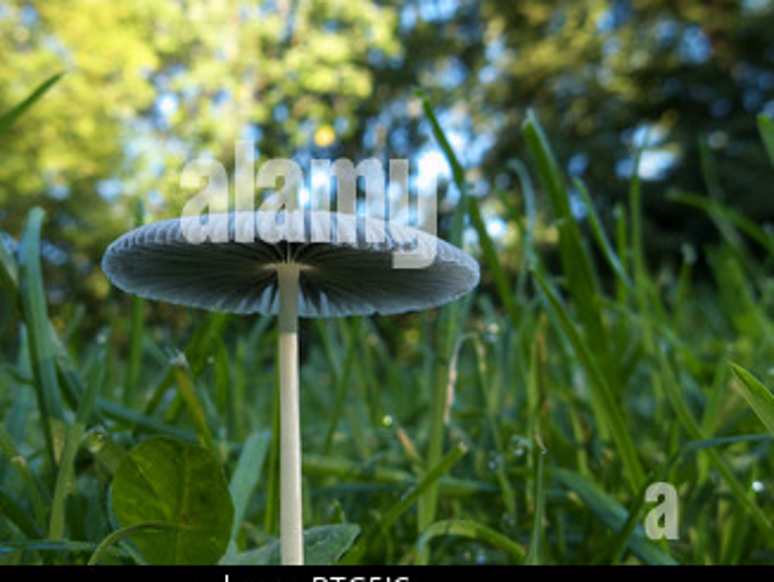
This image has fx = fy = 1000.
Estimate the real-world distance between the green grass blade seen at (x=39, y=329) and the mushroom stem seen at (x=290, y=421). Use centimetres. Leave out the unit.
4
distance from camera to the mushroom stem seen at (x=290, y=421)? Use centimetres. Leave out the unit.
6
